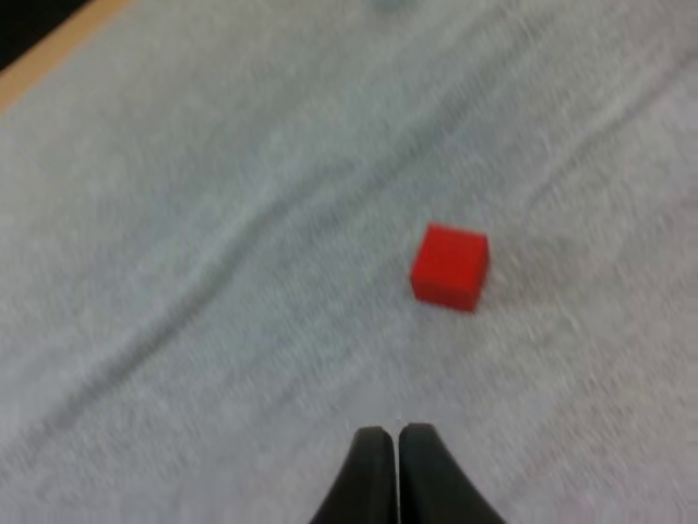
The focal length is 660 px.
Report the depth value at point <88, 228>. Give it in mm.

516 millimeters.

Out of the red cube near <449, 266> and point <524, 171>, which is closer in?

The red cube near <449, 266>.

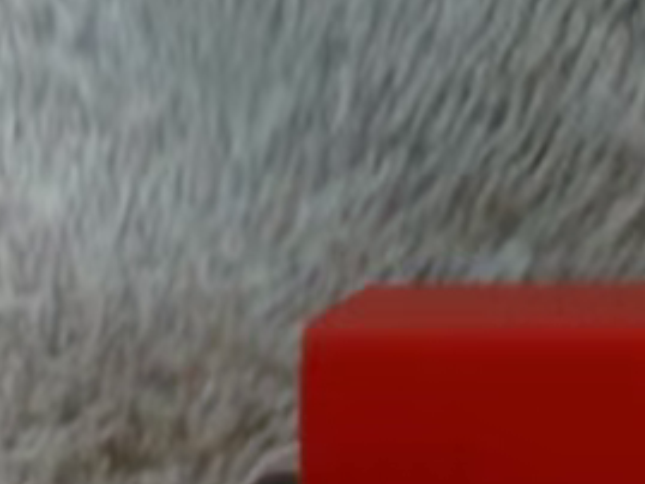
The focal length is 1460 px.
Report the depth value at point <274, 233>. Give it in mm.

178 millimeters.

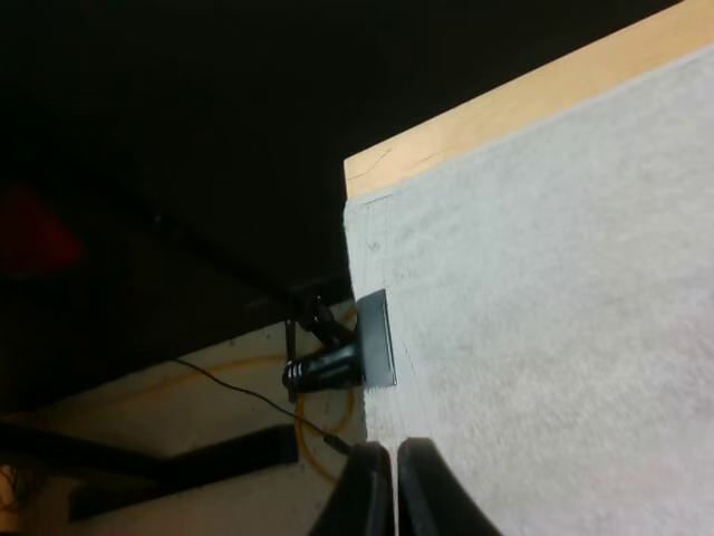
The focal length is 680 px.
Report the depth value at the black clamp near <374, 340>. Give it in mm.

470 millimeters.

